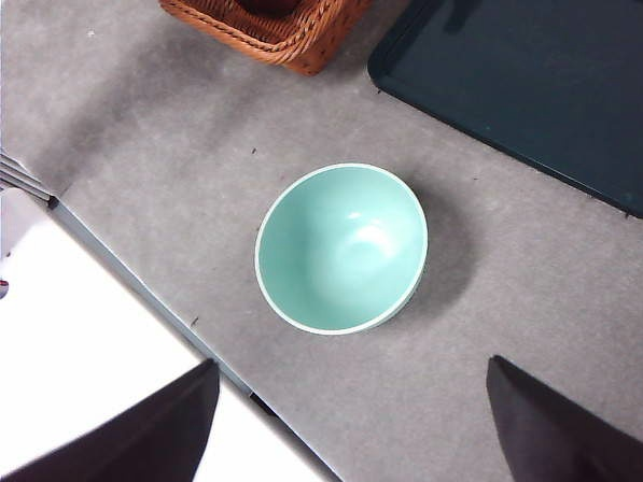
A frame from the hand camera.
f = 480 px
**Tell me the along-axis distance from the gripper's tips to the dark tray seen at 571,85. Reply in plain English.**
The forward offset of the dark tray seen at 571,85 from the gripper's fingertips along the tool axis is 276 millimeters.

**Which way to the dark tray seen at 571,85 from the tool tip, left or right? Reply in plain English.**
Aligning the TCP with the dark tray seen at 571,85 requires a shift to the right.

**Sideways adjustment for the pale green bowl seen at 343,239? Reply in plain English.**
With respect to the gripper tips, the lateral displacement of the pale green bowl seen at 343,239 is 8 millimeters left.

**how far do I still have to push forward to be even with the pale green bowl seen at 343,239
Reply in plain English.**
The pale green bowl seen at 343,239 lies ahead of the gripper tips, along the gripper axis, by 254 millimeters.

